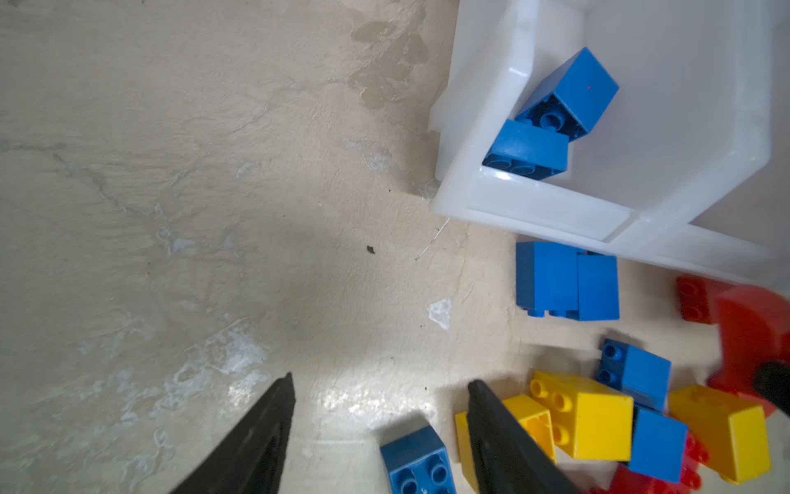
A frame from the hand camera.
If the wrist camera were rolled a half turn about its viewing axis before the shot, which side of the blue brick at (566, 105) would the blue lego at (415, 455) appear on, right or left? right
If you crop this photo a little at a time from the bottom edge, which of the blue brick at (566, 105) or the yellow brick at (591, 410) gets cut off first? the yellow brick
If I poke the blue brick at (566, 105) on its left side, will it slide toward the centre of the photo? no
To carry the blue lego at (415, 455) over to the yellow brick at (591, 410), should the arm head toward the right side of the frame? yes
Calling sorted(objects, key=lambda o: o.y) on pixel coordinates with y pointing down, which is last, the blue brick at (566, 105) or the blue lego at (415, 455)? the blue lego
